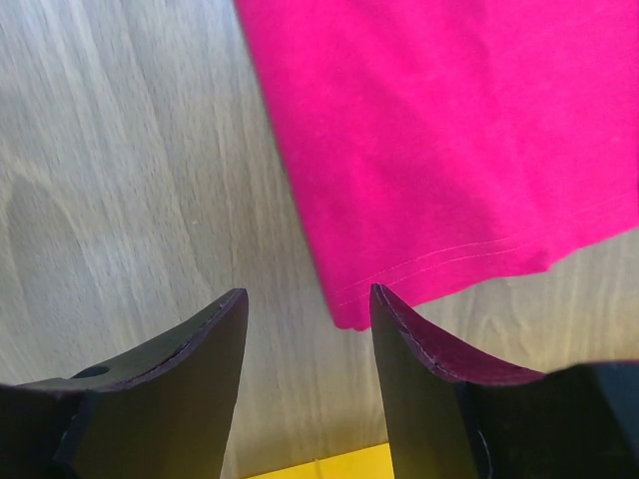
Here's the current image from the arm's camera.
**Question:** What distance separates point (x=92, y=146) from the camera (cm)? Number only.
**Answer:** 15.3

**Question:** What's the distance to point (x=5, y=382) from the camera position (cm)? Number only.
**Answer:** 17.4

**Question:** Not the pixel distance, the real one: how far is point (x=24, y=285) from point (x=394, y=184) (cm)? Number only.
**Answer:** 16.4

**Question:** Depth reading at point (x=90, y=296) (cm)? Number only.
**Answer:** 17.0

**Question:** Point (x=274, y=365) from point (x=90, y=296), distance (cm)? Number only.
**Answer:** 9.1

